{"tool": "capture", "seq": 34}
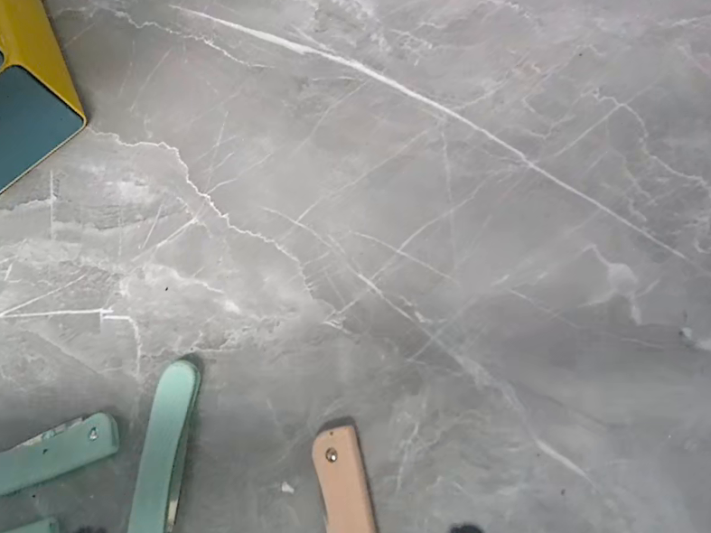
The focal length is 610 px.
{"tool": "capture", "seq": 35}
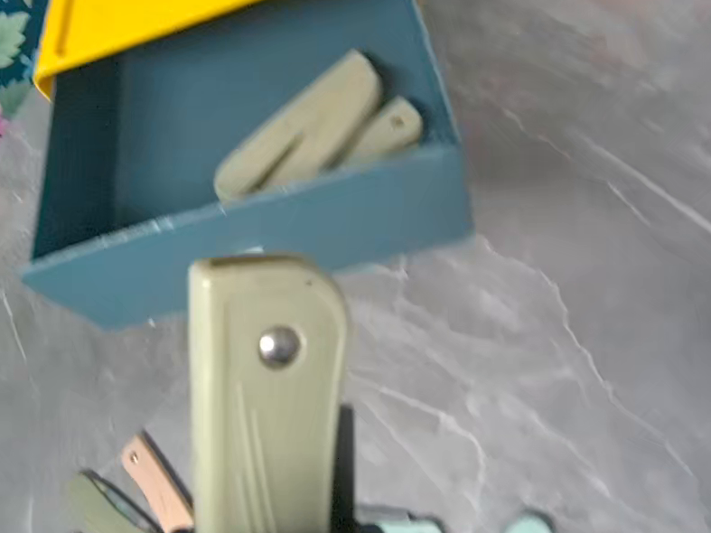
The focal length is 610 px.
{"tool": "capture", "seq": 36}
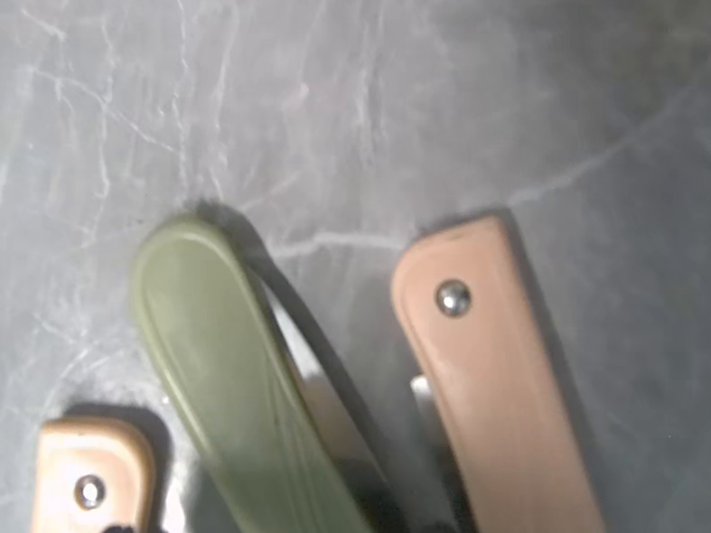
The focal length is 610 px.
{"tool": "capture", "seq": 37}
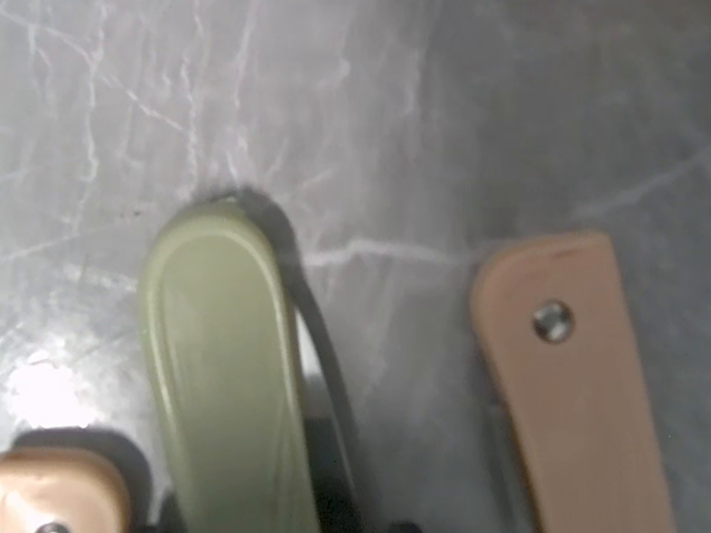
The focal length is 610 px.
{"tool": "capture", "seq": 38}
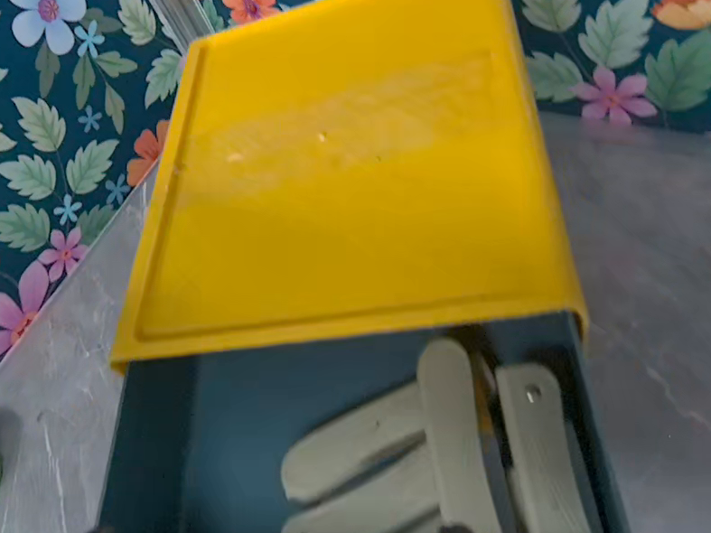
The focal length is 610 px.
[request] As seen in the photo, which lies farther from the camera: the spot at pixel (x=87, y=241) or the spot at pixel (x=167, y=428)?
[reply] The spot at pixel (x=87, y=241)
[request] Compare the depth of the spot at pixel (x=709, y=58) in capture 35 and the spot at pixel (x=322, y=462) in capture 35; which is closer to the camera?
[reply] The spot at pixel (x=322, y=462) in capture 35
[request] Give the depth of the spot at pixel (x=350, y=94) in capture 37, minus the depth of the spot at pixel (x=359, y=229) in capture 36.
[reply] -0.8 inches
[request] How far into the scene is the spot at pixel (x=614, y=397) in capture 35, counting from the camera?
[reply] 14.9 inches
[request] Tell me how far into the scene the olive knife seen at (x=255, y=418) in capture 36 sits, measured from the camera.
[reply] 4.2 inches
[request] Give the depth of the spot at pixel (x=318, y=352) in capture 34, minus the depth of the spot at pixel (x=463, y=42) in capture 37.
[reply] 8.6 inches
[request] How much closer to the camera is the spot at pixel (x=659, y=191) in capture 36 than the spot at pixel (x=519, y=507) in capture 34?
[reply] 6.4 inches
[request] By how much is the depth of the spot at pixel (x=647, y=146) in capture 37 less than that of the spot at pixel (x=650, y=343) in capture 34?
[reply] 7.1 inches
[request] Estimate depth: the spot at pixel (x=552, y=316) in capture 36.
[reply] 4.5 inches
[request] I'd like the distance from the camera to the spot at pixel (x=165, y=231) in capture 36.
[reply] 4.3 inches
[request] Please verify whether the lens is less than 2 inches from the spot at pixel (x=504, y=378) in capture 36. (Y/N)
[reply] N
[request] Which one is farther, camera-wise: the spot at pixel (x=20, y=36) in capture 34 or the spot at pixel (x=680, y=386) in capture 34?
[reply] The spot at pixel (x=20, y=36) in capture 34
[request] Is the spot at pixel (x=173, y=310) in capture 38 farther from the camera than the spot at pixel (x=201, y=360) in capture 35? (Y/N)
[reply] Y
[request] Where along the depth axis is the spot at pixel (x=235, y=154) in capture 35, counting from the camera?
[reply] 11.5 inches
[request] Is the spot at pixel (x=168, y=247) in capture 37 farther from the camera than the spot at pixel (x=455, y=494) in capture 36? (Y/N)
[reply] N
